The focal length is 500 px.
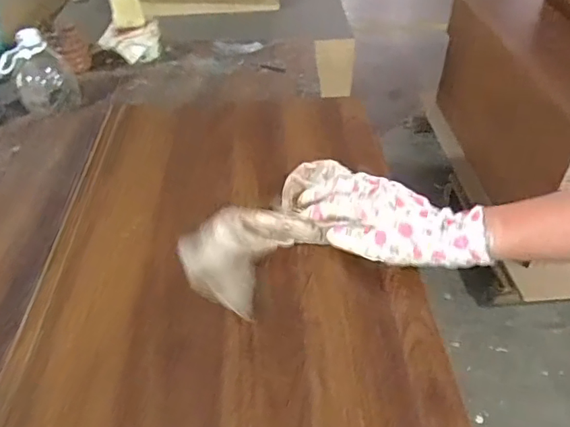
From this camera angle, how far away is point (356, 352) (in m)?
0.391

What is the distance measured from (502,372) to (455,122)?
97.3 cm

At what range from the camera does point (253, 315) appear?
413 mm

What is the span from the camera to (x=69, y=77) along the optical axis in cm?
78.3

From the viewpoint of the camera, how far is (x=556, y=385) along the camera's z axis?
4.250 ft

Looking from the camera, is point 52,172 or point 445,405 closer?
point 445,405

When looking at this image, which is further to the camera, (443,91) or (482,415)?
(443,91)

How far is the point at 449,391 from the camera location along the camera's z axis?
0.373 meters

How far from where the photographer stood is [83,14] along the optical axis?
68.53 inches

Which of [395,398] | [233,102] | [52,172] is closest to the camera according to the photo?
[395,398]

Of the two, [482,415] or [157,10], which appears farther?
[157,10]

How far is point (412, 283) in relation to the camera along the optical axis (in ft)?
1.491

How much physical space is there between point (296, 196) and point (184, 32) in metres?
1.521

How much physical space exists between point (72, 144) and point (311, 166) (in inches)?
14.20

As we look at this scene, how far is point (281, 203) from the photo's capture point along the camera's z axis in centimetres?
50.8

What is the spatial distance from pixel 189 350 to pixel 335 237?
0.166 m

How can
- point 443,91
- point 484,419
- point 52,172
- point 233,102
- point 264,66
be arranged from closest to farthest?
point 52,172 → point 233,102 → point 264,66 → point 484,419 → point 443,91

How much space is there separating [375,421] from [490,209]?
197 millimetres

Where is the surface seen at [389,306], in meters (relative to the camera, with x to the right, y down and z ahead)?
(0.091, 0.081, 0.431)

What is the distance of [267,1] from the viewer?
5.525 ft

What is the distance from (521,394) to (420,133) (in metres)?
1.044

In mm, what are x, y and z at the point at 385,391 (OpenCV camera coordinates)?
(74, 131, 365)

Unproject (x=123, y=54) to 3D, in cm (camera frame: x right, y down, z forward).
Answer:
(-27.6, -27.1, 84.7)
